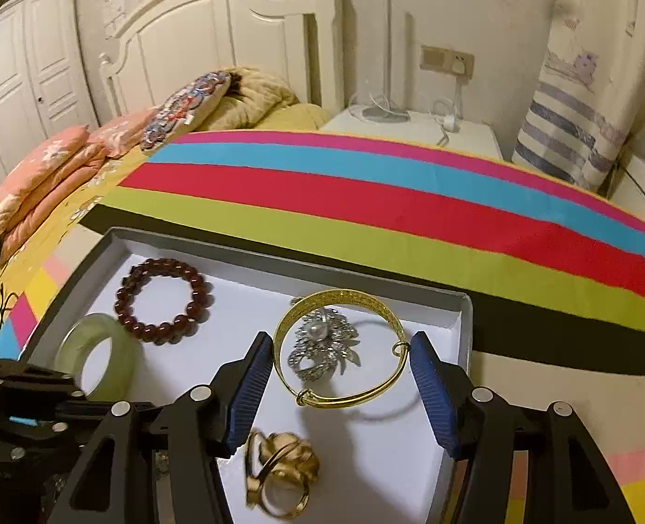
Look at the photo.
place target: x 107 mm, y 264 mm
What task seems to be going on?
The gripper seems to be picking up or placing a piece of jewelry in a shallow box.

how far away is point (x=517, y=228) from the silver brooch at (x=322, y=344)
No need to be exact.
~0.20 metres

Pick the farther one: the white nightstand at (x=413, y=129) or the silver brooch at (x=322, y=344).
the white nightstand

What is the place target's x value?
The place target's x value is 107 mm.

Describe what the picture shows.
A black gripper reaches over a shallow box of jewelry on a colorful striped cloth, with a bed and a white nightstand behind.

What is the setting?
A bedroom, on a striped cloth

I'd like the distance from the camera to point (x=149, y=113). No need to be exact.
~1.07 metres

